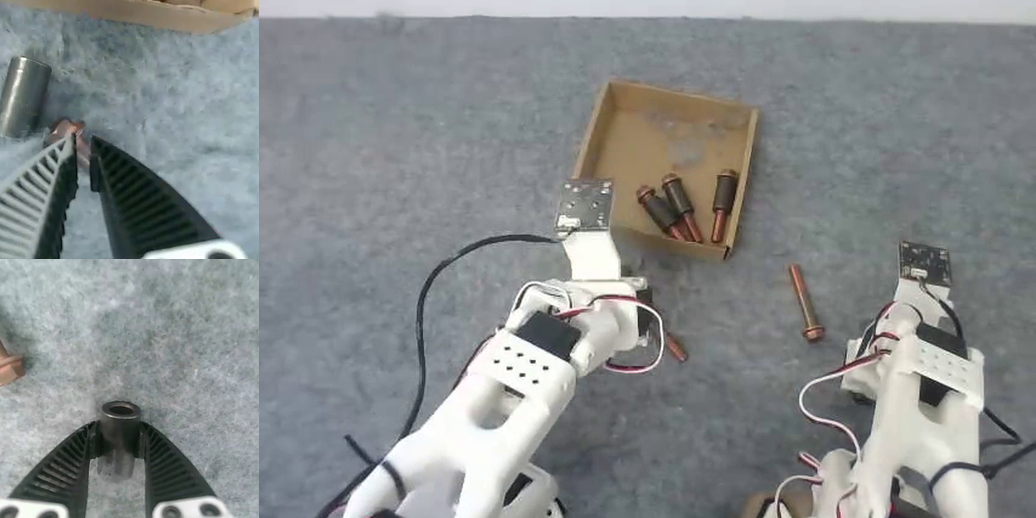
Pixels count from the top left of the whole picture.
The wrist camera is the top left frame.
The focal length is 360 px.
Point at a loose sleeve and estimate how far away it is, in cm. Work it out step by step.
Location: (21, 96)
Endpoints: (11, 137), (33, 60)
Apparent span = sqrt((33 - 11)**2 + (137 - 60)**2) = 80 px
Real span ~ 3.2 cm
Depth = focal length * real span / apparent span = 360 * 3.2 / 80 = 14.4 cm
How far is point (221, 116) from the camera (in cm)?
17.2
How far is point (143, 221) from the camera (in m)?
0.09
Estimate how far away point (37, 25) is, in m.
0.15
